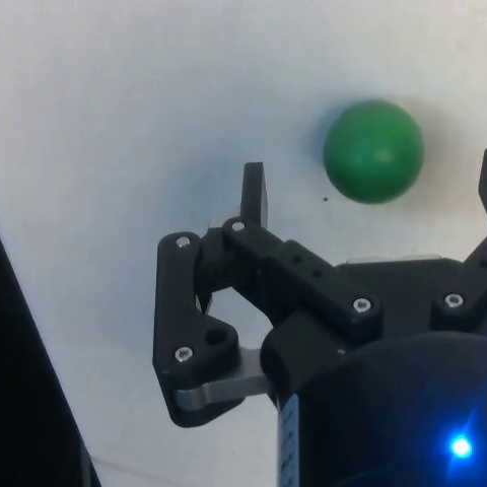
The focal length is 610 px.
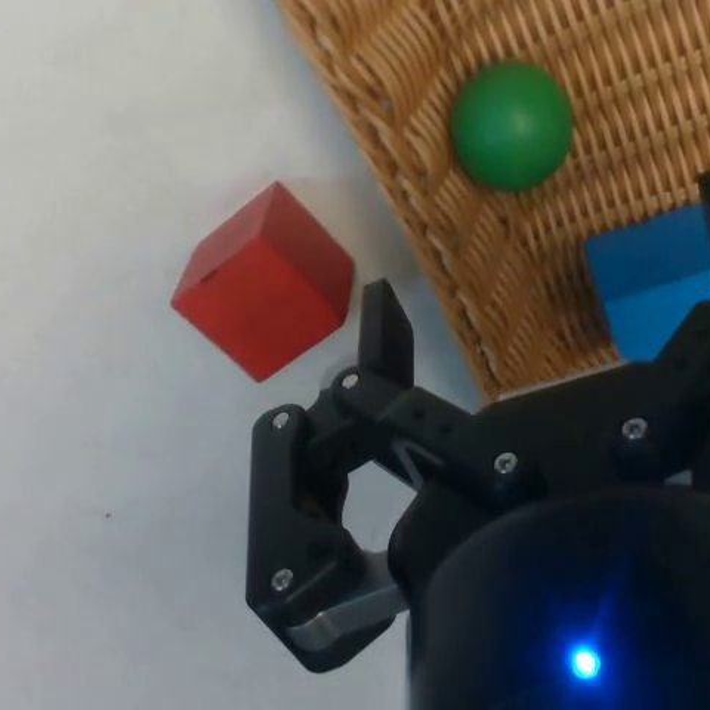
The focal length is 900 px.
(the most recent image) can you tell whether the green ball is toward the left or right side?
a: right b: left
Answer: a
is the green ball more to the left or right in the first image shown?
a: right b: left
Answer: a
